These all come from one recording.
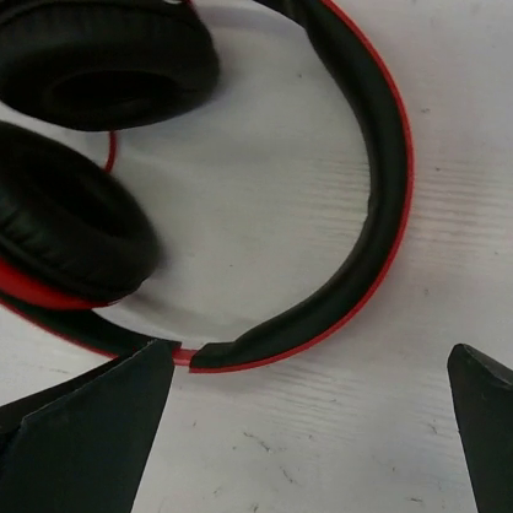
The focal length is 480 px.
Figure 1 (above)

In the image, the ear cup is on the left.
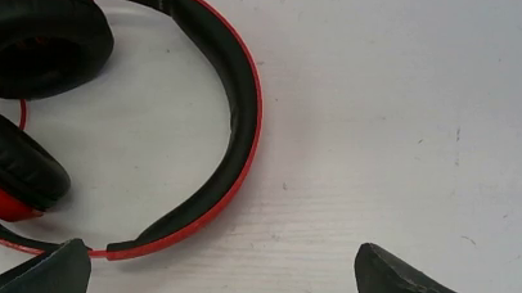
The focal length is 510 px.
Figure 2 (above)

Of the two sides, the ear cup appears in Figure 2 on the left.
